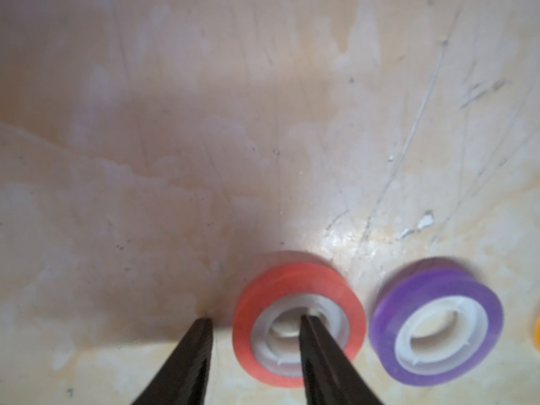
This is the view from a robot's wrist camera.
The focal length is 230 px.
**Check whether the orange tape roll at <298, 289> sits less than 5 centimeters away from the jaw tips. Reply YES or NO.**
YES

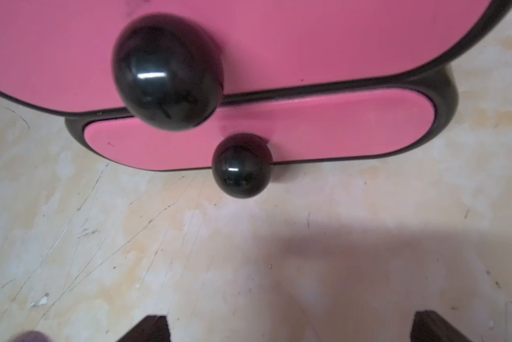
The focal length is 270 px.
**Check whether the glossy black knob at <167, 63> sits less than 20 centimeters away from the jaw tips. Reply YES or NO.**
YES

